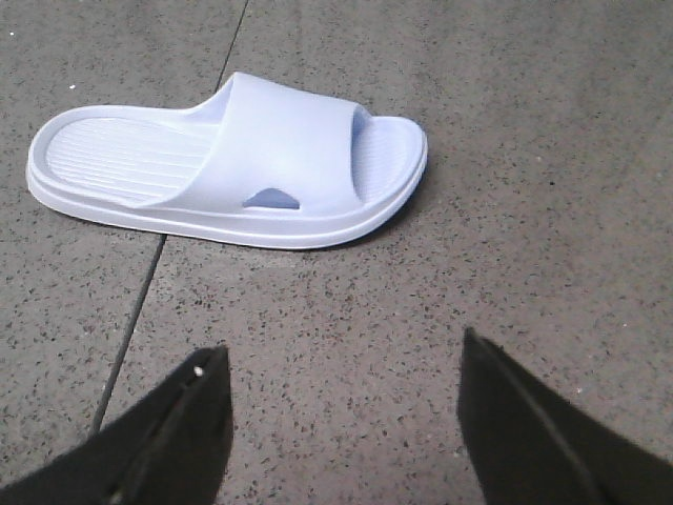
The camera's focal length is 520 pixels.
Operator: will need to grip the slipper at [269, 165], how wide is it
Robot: ~10.0 cm
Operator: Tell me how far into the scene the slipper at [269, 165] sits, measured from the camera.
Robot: ~28.1 cm
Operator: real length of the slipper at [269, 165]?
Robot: ~22.9 cm
